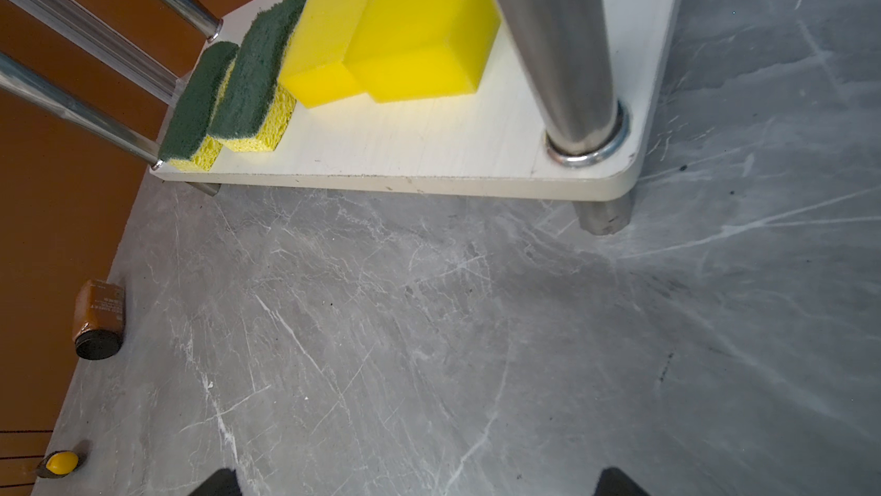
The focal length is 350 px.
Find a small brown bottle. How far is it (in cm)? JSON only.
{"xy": [100, 296], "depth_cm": 49.3}
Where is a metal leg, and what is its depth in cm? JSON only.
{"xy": [603, 218], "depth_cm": 17.0}
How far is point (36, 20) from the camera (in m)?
0.573
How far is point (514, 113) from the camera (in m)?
0.157
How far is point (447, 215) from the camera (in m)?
0.244
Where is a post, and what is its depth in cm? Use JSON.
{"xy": [52, 97], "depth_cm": 32.9}
